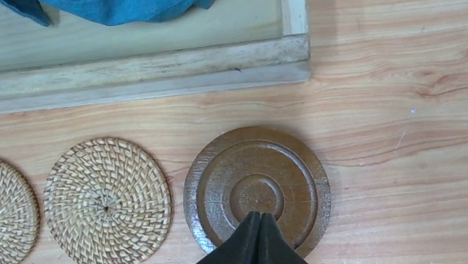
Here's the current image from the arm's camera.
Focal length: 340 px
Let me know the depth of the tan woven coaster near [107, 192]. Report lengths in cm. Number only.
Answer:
26.5
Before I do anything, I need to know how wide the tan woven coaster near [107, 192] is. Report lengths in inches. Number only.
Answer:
4.2
